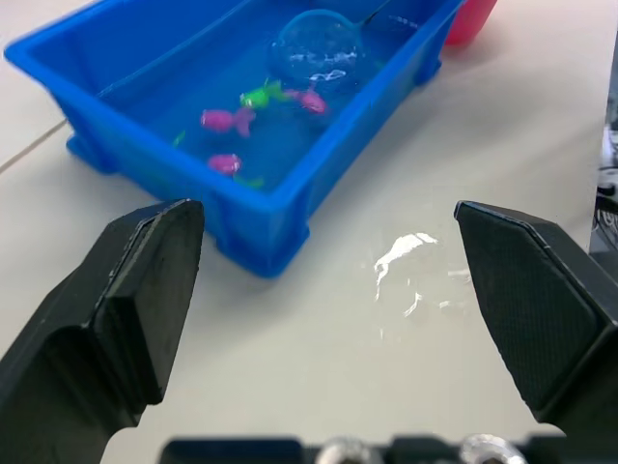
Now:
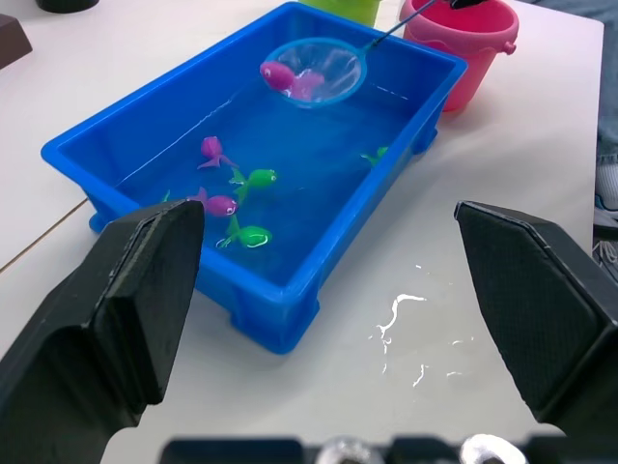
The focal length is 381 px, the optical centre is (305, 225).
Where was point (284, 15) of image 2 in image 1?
out of view
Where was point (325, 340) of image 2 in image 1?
[315, 268]
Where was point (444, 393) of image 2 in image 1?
[436, 324]
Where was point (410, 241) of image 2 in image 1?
[408, 173]
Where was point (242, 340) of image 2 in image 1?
[228, 265]
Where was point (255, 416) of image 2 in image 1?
[240, 340]
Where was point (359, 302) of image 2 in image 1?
[352, 232]
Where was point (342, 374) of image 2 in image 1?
[331, 302]
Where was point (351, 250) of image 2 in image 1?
[346, 180]
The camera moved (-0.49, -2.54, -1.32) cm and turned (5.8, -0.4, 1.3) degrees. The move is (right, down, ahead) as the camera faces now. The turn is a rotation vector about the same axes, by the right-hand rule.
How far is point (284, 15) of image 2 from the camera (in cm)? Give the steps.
Same point in image 1: out of view, so can't triangulate
Depth by eye ≈ 38.0 cm
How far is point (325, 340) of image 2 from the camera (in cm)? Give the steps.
Same point in image 1: (315, 268)
Lens distortion: small
With the camera's turn undone = (315, 268) rotated by (-5.8, 0.4, -1.3) degrees = (319, 307)
Parallax in y = 307 − 340 = -33 px
Pixels from centre = 307 − 225 = 82 px
Depth = (focal length × move down − pixels from centre × move ahead) / parallax = (381 × (-2.54) − 82 × (-1.32)) / (-33) = (-967.74 − (-108.24)) / (-33) = -859.5 / (-33) = 26.0 cm
